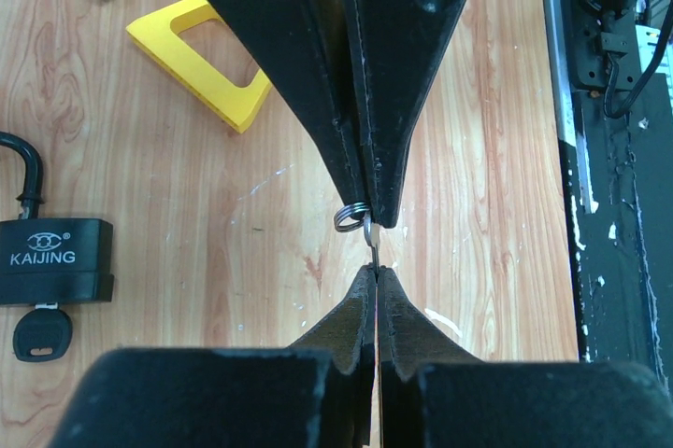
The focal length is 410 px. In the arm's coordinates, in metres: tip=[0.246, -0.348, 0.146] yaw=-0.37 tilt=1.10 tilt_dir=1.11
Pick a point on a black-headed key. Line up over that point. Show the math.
Black-headed key: pixel (41, 335)
Where the gripper would land: (343, 290)
Offset right in the picture: about -0.167 m
Offset up in the picture: about -0.029 m
Picture right, in the arm's axes = (cos(yaw), sin(yaw)) = (cos(-0.37), sin(-0.37)) = (0.932, -0.362)
Picture up, in the arm's axes = (-sin(yaw), cos(yaw)) = (0.362, 0.932)
Move = offset right * picture right + offset up * picture up = -0.167 * (0.932, -0.362) + (-0.029) * (0.362, 0.932) = (-0.166, 0.033) m
Target = tip + move = (0.246, -0.348) + (-0.166, 0.033) = (0.080, -0.315) m
Length of the move = sqrt((-0.166)^2 + 0.033^2) = 0.169 m
Lined up to begin with (within 0.02 m)? 0.169 >= 0.02, so no
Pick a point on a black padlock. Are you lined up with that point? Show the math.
Black padlock: pixel (48, 272)
Where the gripper would land: (343, 290)
Offset right in the picture: about -0.164 m
Offset up in the picture: about 0.005 m
Picture right, in the arm's axes = (cos(yaw), sin(yaw)) = (cos(-0.37), sin(-0.37)) = (0.932, -0.362)
Picture up, in the arm's axes = (-sin(yaw), cos(yaw)) = (0.362, 0.932)
Move = offset right * picture right + offset up * picture up = -0.164 * (0.932, -0.362) + 0.005 * (0.362, 0.932) = (-0.151, 0.064) m
Target = tip + move = (0.246, -0.348) + (-0.151, 0.064) = (0.095, -0.284) m
Length of the move = sqrt((-0.151)^2 + 0.064^2) = 0.164 m
Lined up (within 0.02 m)? 0.164 >= 0.02, so no
